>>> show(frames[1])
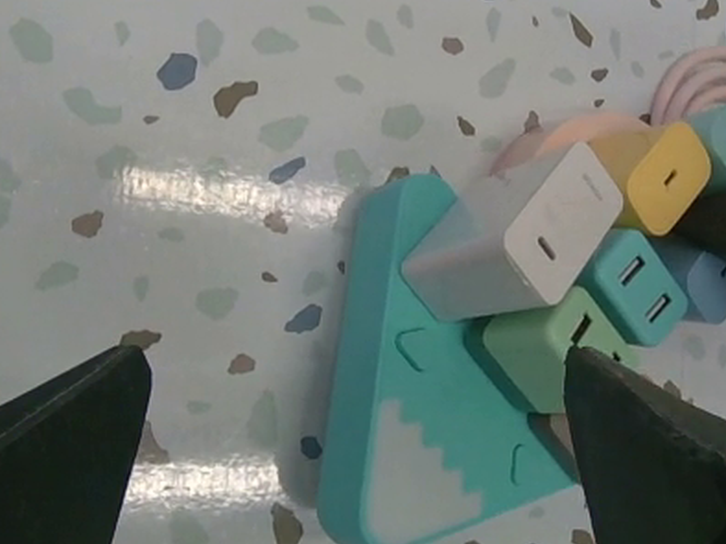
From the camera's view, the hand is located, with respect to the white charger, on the left.
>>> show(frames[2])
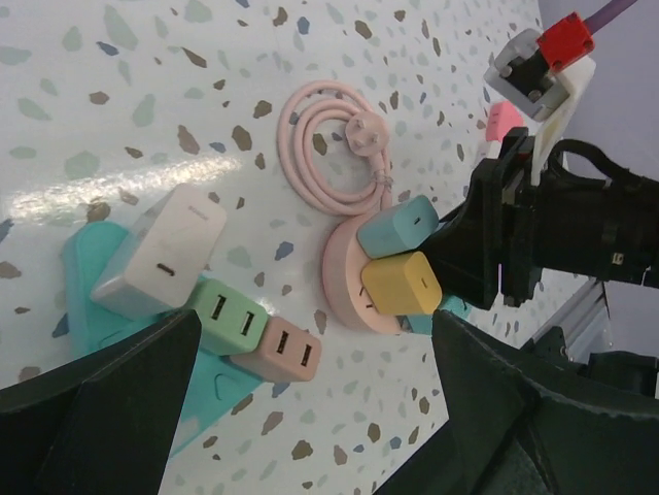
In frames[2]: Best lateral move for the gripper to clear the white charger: right.
